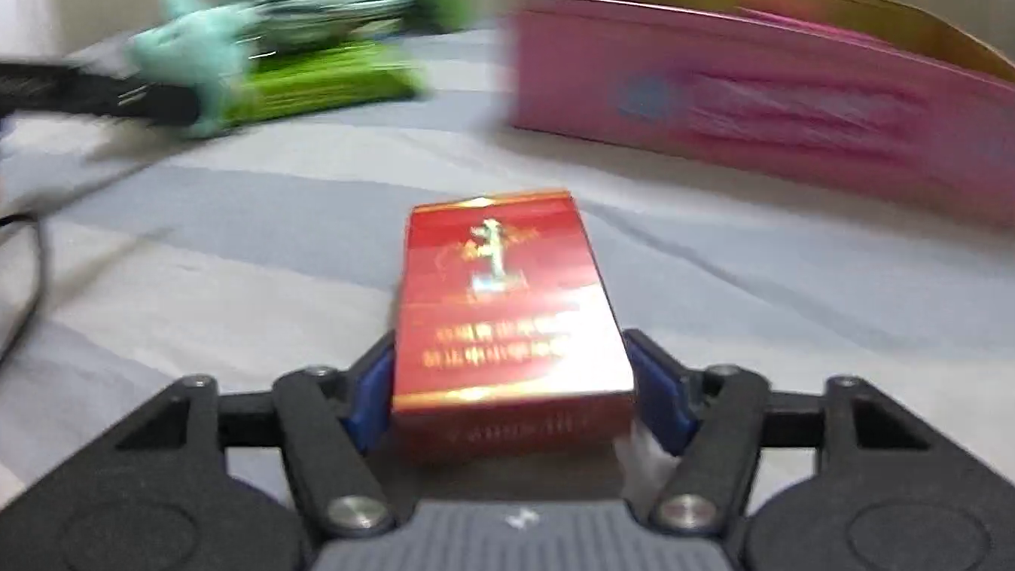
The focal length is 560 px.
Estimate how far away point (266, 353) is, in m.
0.16
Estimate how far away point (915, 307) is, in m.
0.17
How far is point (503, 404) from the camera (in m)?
0.10
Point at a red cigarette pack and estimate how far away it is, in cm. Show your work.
Position in the image: (508, 315)
Edges: (393, 335), (613, 312)
Apparent span = √((613 - 393)² + (335 - 312)²) = 221 px
Physical span ≈ 4.8 cm
Distance from the camera = focal length × physical span / apparent span = 560 × 4.8 / 221 = 12.2 cm
